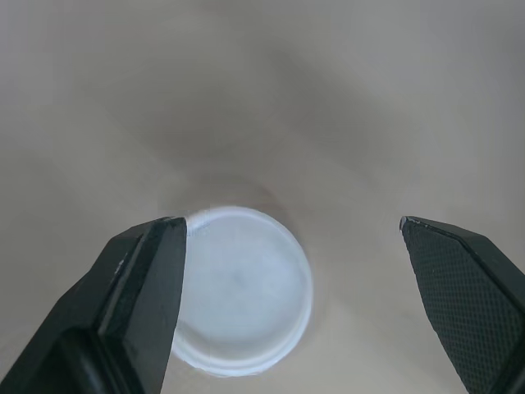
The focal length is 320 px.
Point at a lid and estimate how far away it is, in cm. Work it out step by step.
Location: (242, 287)
Opposite edges: (236, 376), (255, 210)
Span in pixels = sqrt((255 - 236)^2 + (376 - 210)^2) = 167 px
Actual span: about 6.9 cm
Distance from the camera = focal length * actual span / span in pixels = 320 * 6.9 / 167 = 13.2 cm
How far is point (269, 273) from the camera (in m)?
0.140
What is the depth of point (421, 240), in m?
0.091
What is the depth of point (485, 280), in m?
0.065
